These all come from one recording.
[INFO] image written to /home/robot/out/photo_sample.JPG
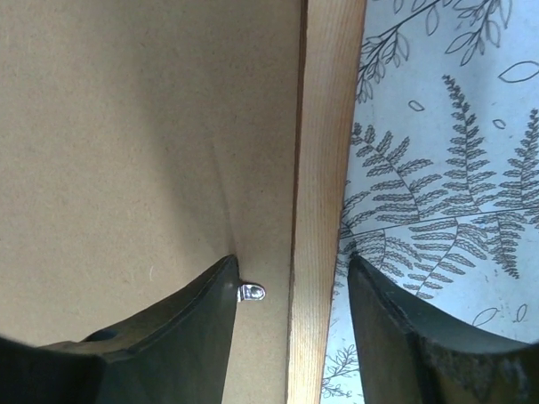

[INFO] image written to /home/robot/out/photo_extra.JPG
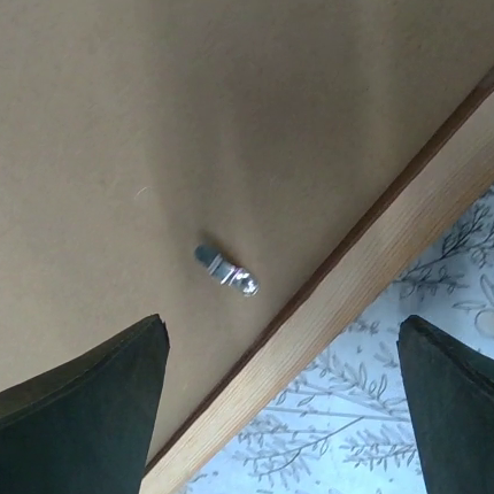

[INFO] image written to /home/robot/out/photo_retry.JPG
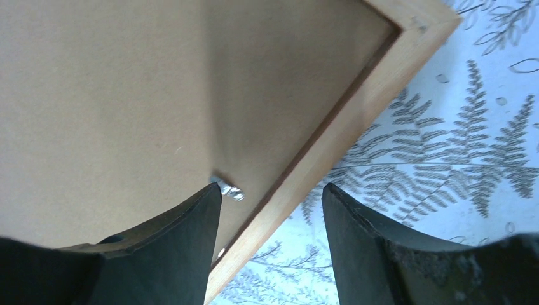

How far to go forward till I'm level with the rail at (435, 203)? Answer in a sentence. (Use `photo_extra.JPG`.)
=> Along where the gripper points, the separation between its tips and the rail at (435, 203) is 0.015 meters.
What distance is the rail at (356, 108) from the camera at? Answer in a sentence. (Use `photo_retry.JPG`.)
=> Along the camera's viewing axis, the rail at (356, 108) is 0.134 meters out.
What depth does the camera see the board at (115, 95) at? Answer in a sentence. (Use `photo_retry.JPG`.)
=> The camera sees the board at (115, 95) at a depth of 0.174 meters.
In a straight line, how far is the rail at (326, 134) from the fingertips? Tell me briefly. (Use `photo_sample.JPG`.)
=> The rail at (326, 134) lies roughly 0.053 meters from the fingertips.
